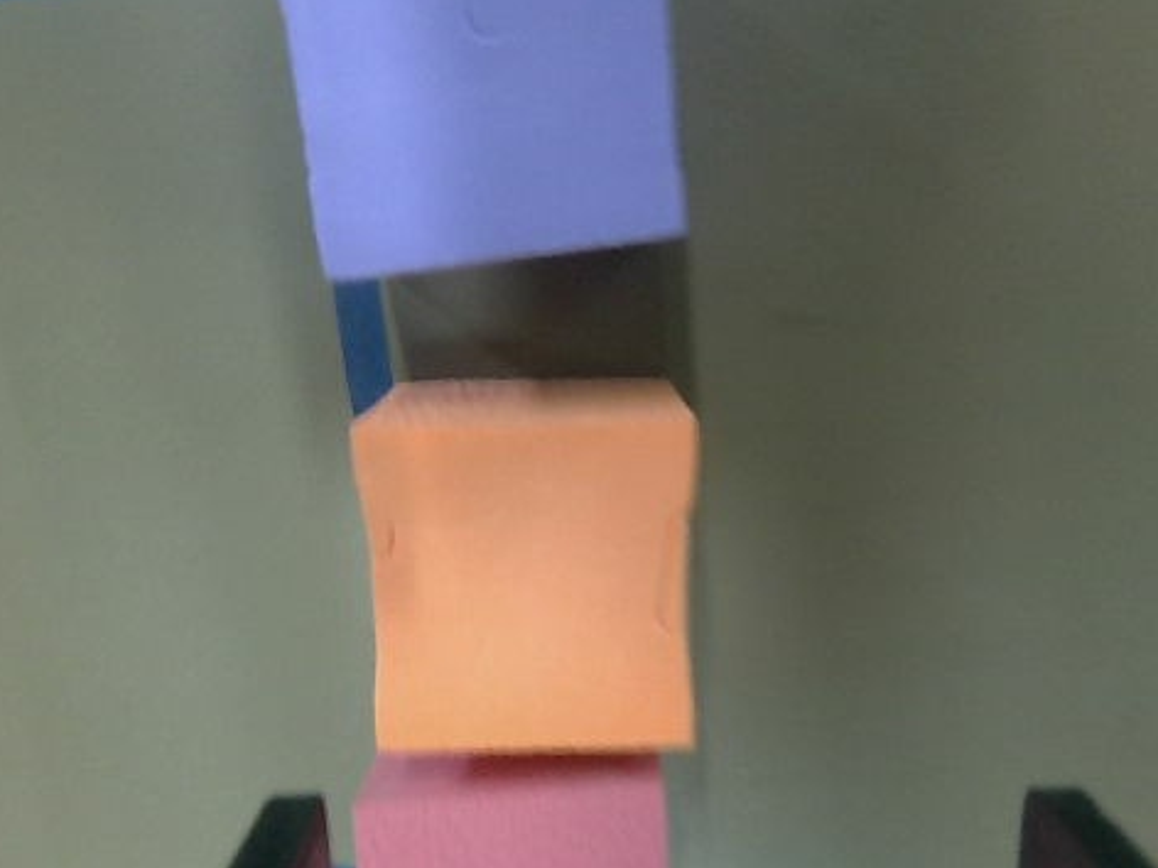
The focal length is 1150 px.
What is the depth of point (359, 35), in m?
0.178
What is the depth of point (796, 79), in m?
0.236
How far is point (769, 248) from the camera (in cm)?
24.5
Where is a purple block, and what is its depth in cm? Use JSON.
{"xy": [486, 96], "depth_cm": 18.1}
